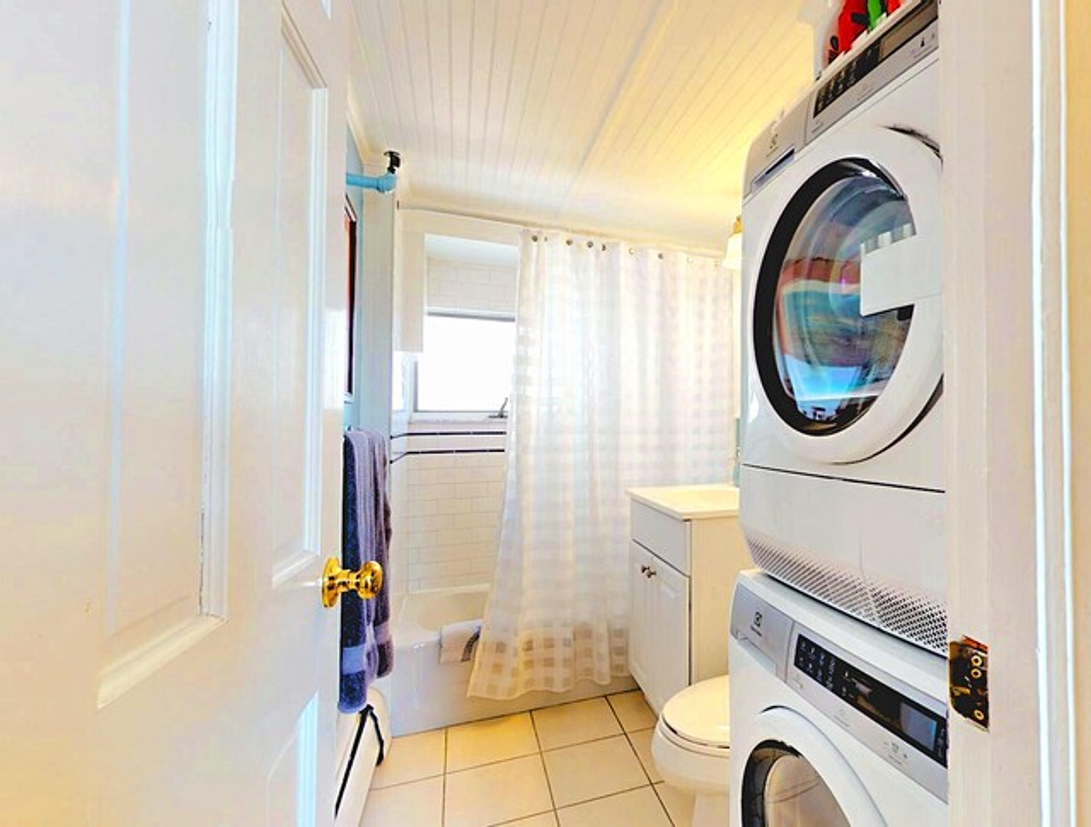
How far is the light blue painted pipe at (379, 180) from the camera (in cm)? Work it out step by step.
Endpoints: (346, 173), (397, 172)
Physical size ≈ 15.5 cm
Size in pixels = √((397 − 346)² + (173 − 172)²) = 51 px
Focal length ≈ 470 px
Depth = focal length × physical size / size in pixels = 470 × 15.5 / 51 = 142.8 cm
